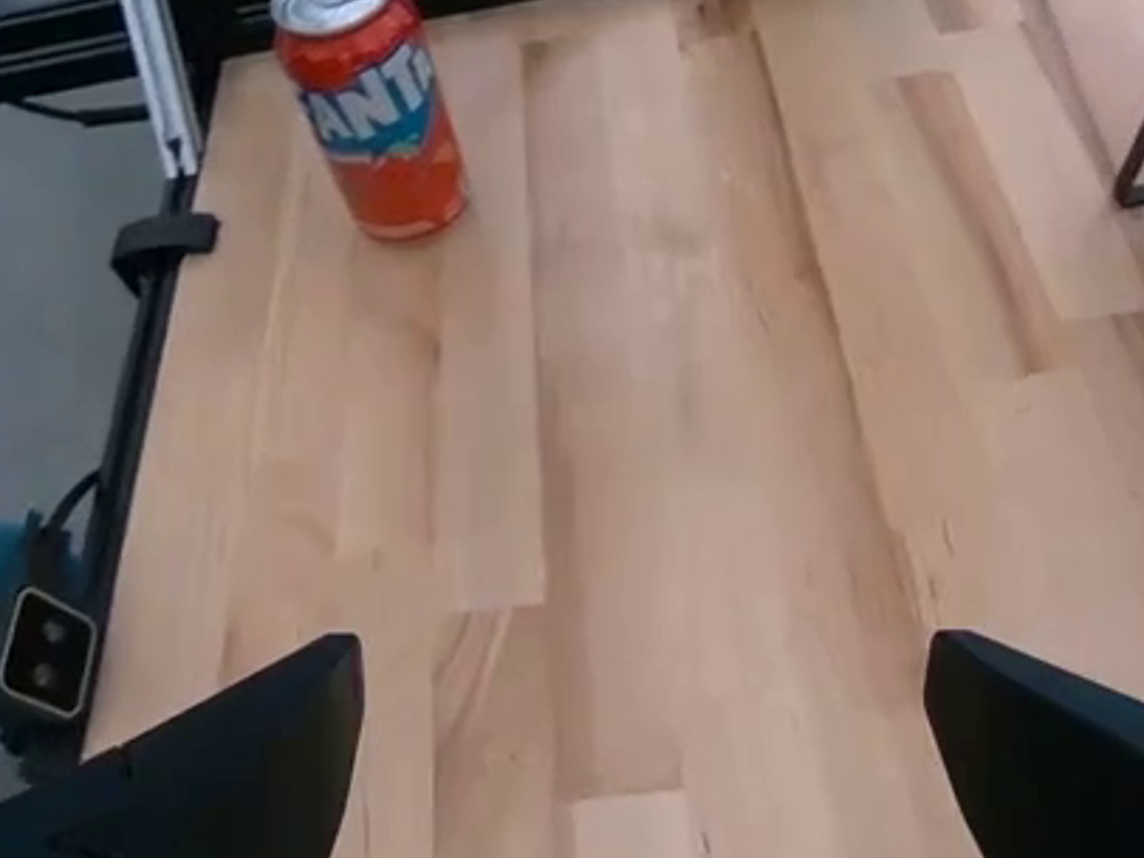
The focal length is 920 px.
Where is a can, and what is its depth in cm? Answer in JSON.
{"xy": [354, 52], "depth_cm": 38.6}
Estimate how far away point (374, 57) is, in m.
0.39
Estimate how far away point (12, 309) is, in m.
1.77
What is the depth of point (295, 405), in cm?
44.4
